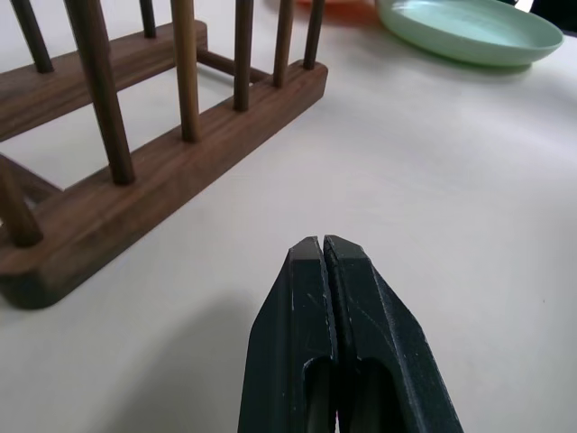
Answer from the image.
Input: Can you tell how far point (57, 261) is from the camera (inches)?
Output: approx. 4 inches
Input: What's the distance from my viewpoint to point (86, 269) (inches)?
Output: approx. 5 inches
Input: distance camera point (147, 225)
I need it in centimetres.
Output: approx. 14 centimetres
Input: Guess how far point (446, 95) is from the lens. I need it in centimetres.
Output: approx. 28 centimetres
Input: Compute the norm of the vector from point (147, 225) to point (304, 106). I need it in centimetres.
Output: approx. 13 centimetres
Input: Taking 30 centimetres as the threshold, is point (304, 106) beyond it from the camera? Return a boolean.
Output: false
